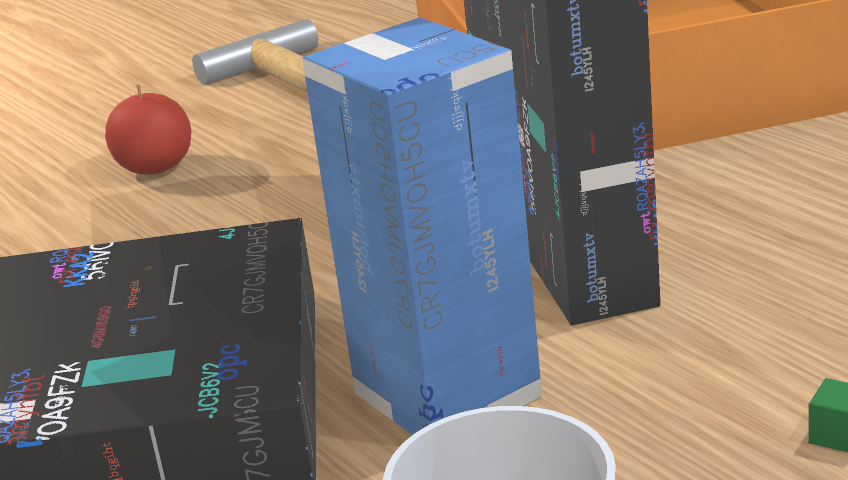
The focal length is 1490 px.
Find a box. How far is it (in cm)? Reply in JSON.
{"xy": [427, 220], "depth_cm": 70.0}
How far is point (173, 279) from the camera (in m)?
0.833
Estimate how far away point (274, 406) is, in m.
0.706
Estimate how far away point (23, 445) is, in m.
0.704
